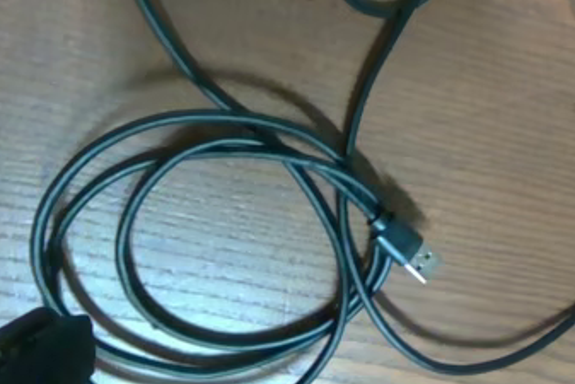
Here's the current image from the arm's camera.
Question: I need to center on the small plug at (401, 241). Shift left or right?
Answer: right

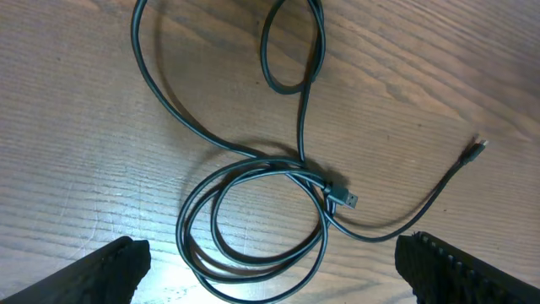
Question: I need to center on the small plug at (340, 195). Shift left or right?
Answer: right

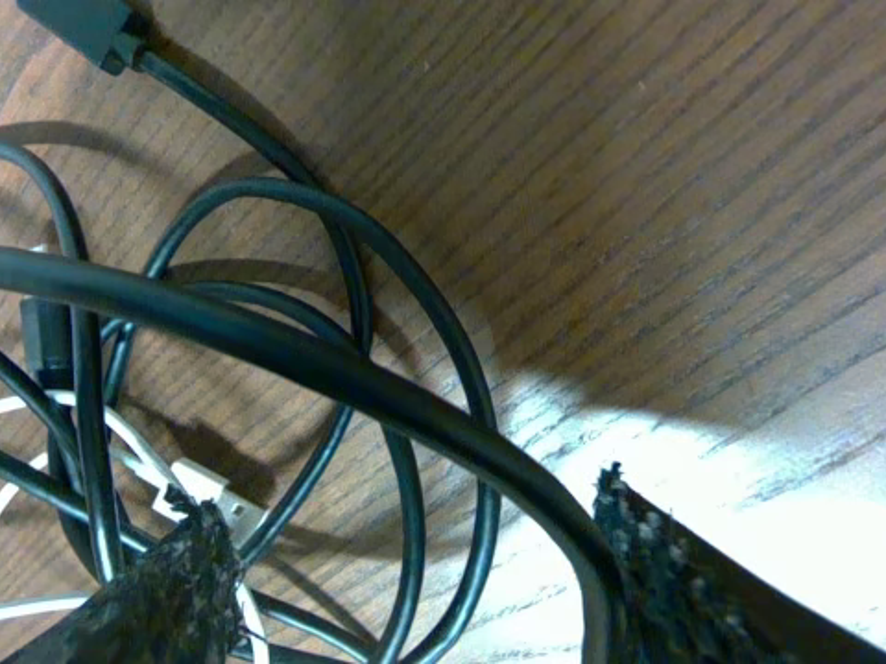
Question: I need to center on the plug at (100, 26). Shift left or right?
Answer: left

